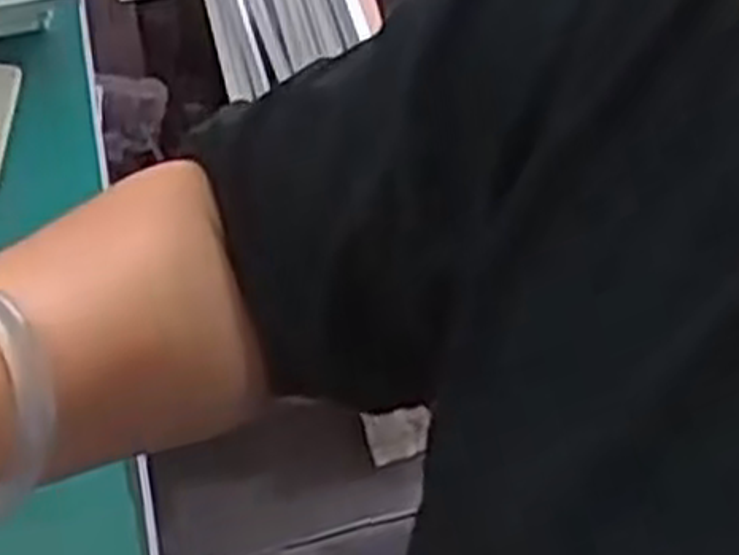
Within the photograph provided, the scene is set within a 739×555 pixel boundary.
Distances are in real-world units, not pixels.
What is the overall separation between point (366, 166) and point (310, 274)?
0.045m

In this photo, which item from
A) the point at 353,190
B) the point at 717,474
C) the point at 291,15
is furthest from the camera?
the point at 291,15

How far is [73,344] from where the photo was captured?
38.5 centimetres

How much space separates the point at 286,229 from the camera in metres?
0.394

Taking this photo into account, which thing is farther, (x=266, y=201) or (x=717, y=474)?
(x=266, y=201)

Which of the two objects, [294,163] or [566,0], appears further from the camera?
[294,163]

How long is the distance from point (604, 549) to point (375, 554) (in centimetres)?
42.7

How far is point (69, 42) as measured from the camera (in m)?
0.671

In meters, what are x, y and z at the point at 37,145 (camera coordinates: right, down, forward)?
(-0.193, -0.077, 0.713)

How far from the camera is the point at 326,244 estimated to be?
387 mm

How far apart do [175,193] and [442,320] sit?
123 mm

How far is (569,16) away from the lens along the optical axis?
0.994 ft

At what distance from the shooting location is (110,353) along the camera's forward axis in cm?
39.6

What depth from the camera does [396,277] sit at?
377 mm

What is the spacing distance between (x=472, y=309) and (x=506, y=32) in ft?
0.266

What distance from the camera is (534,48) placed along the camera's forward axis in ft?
1.011

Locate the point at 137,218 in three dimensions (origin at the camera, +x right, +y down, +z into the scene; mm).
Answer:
(-81, -21, 430)

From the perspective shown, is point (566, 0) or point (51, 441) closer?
point (566, 0)

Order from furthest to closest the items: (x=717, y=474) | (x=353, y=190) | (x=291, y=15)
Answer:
(x=291, y=15) → (x=353, y=190) → (x=717, y=474)

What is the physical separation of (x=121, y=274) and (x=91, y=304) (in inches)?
0.72

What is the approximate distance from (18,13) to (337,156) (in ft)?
1.096

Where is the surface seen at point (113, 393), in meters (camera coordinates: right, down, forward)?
(-0.083, 0.037, 0.397)

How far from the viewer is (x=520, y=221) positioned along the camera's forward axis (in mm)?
322
